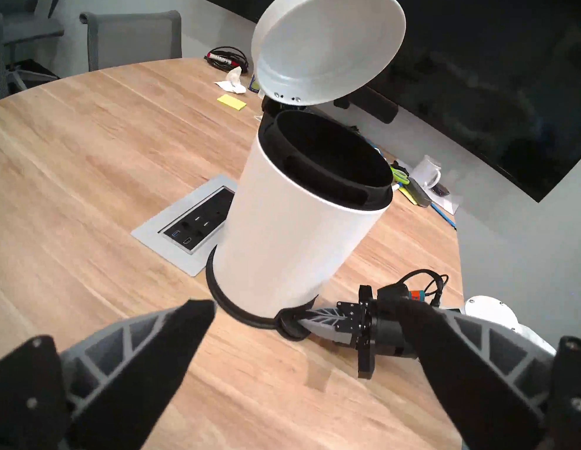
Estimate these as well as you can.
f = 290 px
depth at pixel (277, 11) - 23.8 centimeters
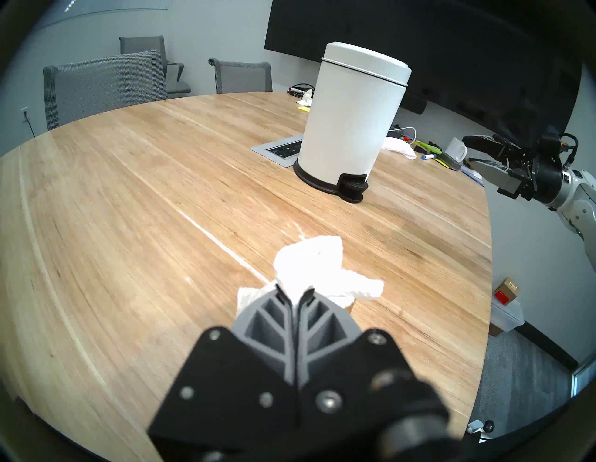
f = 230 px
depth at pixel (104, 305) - 20.9 centimeters
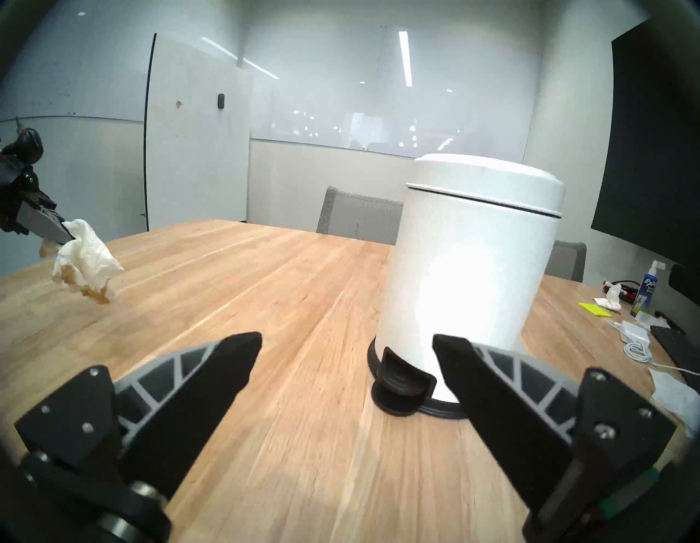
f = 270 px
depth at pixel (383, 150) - 256.6 centimeters
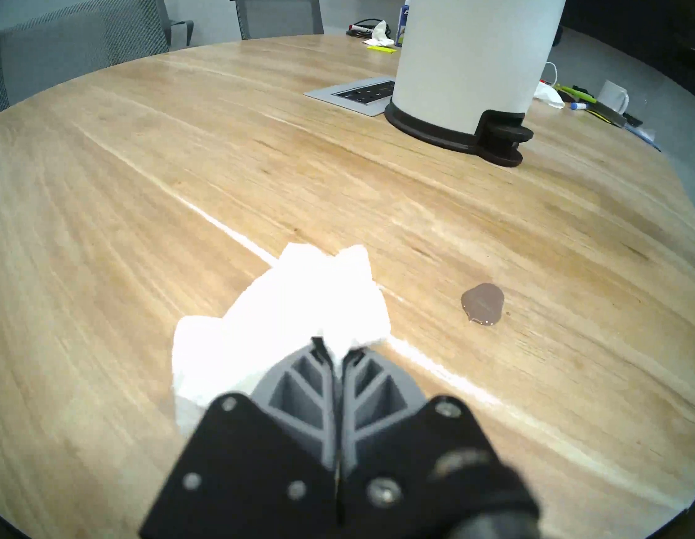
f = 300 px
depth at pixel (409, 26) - 30.4 centimeters
